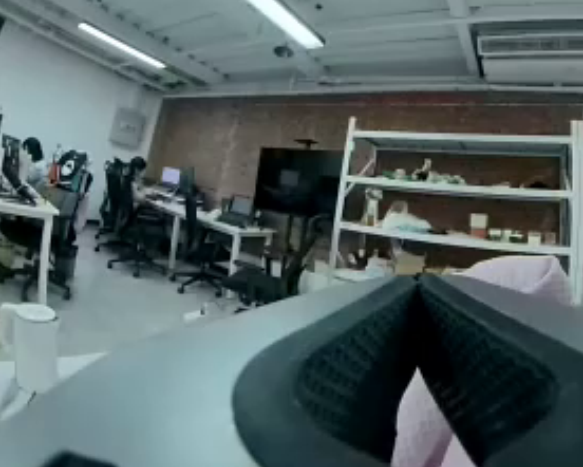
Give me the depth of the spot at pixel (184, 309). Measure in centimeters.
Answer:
approx. 380.7 cm
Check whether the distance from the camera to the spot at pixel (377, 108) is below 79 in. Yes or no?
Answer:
no
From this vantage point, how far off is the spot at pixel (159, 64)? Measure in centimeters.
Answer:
approx. 463.3 cm
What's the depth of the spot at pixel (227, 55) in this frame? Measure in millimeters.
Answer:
approx. 4733 mm
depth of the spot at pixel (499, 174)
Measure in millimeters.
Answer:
approx. 2892 mm
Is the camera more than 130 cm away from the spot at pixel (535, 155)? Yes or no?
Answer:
yes
